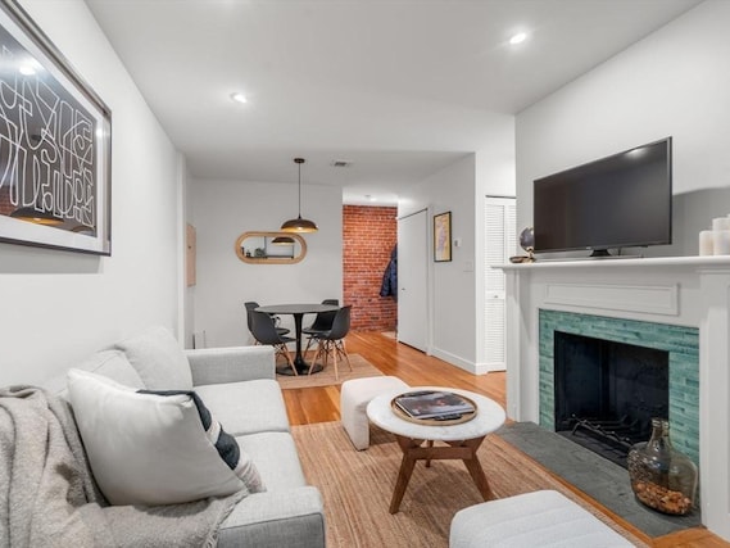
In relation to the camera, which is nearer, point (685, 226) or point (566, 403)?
point (685, 226)

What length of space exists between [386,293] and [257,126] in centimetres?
464

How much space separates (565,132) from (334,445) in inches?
108

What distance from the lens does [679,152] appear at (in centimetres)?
215

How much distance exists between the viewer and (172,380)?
1.99m

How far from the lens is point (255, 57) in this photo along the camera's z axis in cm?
243

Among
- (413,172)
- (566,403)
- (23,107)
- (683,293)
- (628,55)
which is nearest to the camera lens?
(23,107)

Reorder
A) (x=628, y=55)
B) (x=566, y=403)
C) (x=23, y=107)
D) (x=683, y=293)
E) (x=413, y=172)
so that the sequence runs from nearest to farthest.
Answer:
(x=23, y=107) → (x=683, y=293) → (x=628, y=55) → (x=566, y=403) → (x=413, y=172)

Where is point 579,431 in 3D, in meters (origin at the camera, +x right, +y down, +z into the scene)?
(1.51, 1.11, 2.77)

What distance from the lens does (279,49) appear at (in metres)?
2.35

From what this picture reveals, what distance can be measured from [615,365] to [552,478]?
0.99 m

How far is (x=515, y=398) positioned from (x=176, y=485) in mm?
2701

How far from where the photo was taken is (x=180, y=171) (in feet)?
14.2

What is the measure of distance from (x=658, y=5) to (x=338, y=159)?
3.13m

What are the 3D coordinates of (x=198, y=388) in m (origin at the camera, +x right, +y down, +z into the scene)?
(-1.04, 0.71, 2.42)

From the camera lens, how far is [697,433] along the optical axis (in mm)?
1901

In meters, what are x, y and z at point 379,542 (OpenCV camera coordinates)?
(0.06, 1.17, 1.71)

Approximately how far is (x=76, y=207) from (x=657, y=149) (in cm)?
282

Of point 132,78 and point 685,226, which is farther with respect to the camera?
point 132,78

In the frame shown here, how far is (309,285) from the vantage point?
5.90 metres

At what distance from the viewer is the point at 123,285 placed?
7.98 feet

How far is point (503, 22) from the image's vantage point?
2.12 m

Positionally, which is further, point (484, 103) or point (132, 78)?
point (484, 103)
